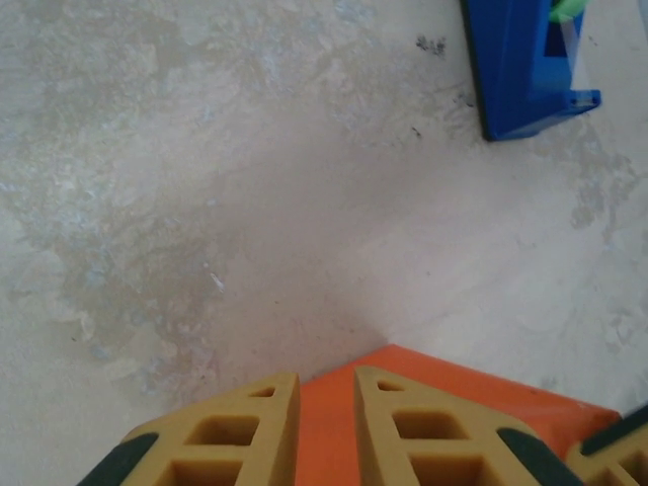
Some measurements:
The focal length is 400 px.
How far off is the blue tape dispenser located at column 527, row 66 from the surface at column 429, row 316?
Answer:
Approx. 0.197 metres.
Camera-to-blue tape dispenser located at column 527, row 66 range?
Answer:
Approx. 0.286 metres.
Say the depth of the surface at column 429, row 316.
Answer:
Approx. 0.298 metres.
What distance separates the surface at column 627, row 295 from the camera?
Answer:
Approx. 0.411 metres.
Between the surface at column 87, row 139 and the surface at column 384, row 304, which is further from where the shot was taken?
Answer:
The surface at column 384, row 304.
What's the spatial distance between the surface at column 627, row 295 and the surface at column 87, row 139?
Answer:
Approx. 0.503 metres.
Depth of the surface at column 77, row 280 from the viewer?
Answer:
Approx. 0.202 metres.
